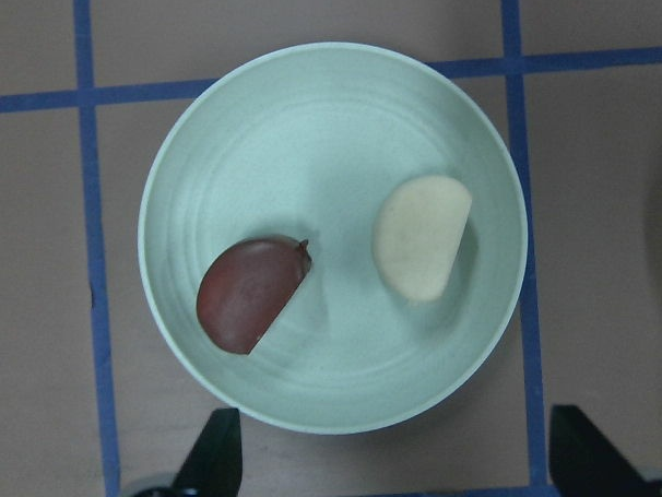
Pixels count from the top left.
Please report the distance between the lens and the pale green plate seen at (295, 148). Give it in cm. Say it as you would aloud. Twenty-seven centimetres
In tool terms, how much left/right and up/down until the tool tip points at the pale green plate? Give it in cm. Say it as you would aloud. Left four centimetres, then up nine centimetres
